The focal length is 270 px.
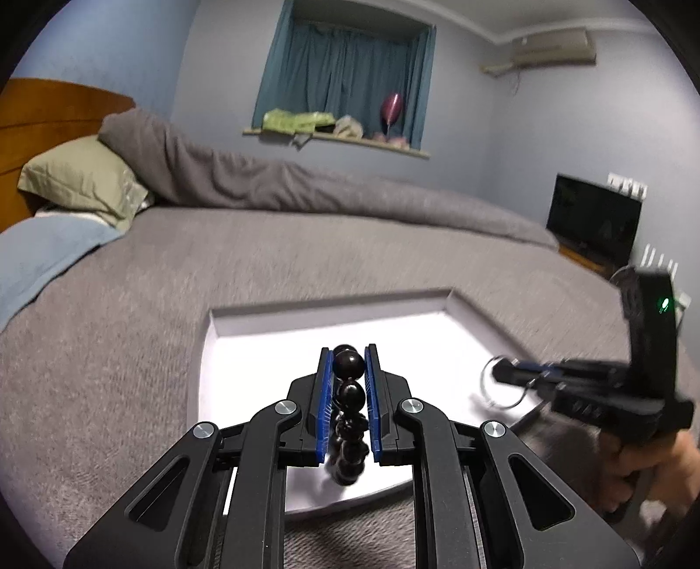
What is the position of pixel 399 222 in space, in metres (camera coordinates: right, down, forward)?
(0.156, -0.215, 0.837)

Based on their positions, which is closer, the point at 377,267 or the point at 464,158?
the point at 377,267

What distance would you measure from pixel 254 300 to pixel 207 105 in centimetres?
218.8

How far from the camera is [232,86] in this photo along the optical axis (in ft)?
5.062

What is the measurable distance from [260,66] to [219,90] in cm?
37.9

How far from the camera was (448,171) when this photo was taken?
7.679ft

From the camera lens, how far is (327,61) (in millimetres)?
2066

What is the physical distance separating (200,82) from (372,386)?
2.483 meters

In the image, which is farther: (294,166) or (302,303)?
(294,166)

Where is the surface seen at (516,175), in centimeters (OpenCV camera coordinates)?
(149.8, -102.8, 193.9)

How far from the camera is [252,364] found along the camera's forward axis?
8.90 inches

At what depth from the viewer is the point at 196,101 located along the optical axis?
4.955ft

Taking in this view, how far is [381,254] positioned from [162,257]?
17.01 inches

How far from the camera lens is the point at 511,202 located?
6.719 ft

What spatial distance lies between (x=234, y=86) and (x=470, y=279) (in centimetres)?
223.6

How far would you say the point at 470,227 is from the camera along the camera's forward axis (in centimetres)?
88.6

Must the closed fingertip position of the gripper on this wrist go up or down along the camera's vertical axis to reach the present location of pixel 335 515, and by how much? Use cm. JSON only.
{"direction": "down", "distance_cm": 10.0}

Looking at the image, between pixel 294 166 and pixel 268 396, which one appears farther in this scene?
pixel 294 166

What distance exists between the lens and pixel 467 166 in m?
2.339

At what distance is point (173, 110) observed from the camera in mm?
1479

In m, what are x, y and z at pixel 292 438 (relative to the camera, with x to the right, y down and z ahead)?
(-0.016, 0.042, 0.066)

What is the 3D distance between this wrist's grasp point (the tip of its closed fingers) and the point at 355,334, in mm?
156

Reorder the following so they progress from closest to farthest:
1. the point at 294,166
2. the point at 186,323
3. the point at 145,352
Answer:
the point at 145,352 → the point at 186,323 → the point at 294,166

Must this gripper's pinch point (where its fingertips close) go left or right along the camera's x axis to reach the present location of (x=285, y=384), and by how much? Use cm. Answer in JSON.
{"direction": "left", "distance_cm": 5.5}

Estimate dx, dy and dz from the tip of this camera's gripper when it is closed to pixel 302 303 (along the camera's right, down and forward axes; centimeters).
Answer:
(-4.7, -2.1, 13.7)

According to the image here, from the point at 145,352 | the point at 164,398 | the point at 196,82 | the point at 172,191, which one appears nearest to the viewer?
the point at 164,398

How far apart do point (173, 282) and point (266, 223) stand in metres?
0.352
